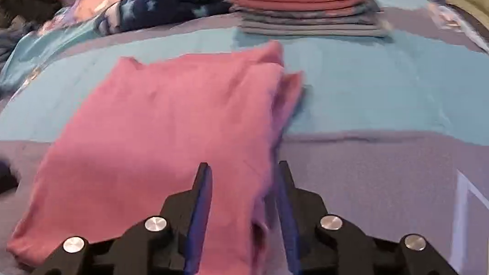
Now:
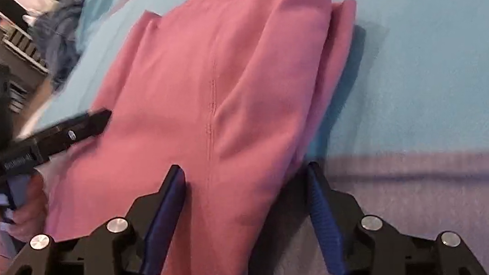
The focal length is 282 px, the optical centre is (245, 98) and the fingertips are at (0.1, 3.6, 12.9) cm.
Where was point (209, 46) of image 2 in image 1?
[199, 91]
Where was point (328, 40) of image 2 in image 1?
[278, 103]
